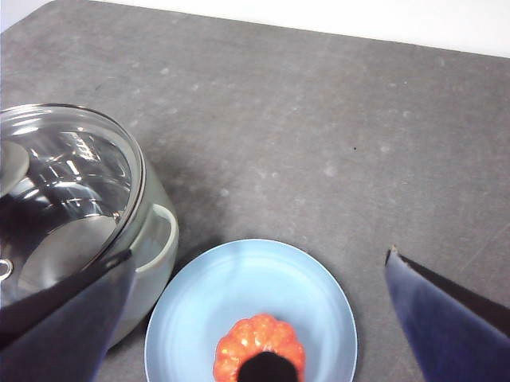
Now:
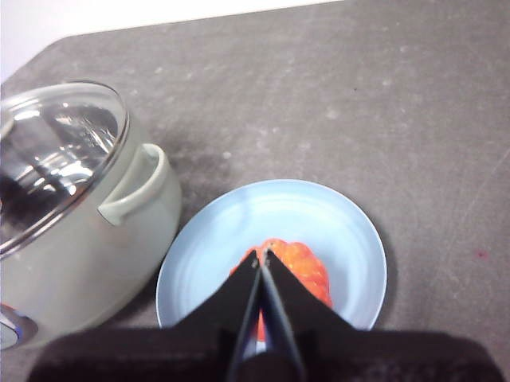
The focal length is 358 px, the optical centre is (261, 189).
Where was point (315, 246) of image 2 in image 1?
[296, 315]
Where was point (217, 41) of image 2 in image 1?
[228, 52]
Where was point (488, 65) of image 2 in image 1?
[478, 154]
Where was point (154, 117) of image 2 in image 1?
[155, 128]
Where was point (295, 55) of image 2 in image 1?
[303, 92]
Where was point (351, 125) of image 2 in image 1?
[346, 188]
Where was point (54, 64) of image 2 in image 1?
[51, 32]
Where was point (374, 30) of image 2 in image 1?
[382, 84]
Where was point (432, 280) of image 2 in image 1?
[391, 368]
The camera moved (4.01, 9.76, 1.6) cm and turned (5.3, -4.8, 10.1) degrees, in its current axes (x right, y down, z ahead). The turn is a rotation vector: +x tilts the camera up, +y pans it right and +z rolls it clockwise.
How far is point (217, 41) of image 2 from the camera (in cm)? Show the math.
Match in image 1: (228, 52)
Lens distortion: small
With the camera's turn undone = (228, 52) rotated by (-5.3, 4.8, -10.1) degrees = (239, 94)
Disparity in y = 94 - 41 = 53 px
Pixels from centre = 94 - 189 = -95 px
Depth = (focal length · move down - pixels from centre · move ahead) / disparity = (358 · 9.76 - (-95) · 1.6) / 53 = (3494.08 - (-152)) / 53 = 3646.08 / 53 = 68.8 cm
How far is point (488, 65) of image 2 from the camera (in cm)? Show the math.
Match in image 1: (478, 154)
Lens distortion: small
With the camera's turn undone = (478, 154) rotated by (-5.3, 4.8, -10.1) degrees = (511, 144)
Disparity in y = 144 - 65 = 79 px
Pixels from centre = 144 - 189 = -45 px
Depth = (focal length · move down - pixels from centre · move ahead) / disparity = (358 · 9.76 - (-45) · 1.6) / 79 = (3494.08 - (-72)) / 79 = 3566.08 / 79 = 45.1 cm
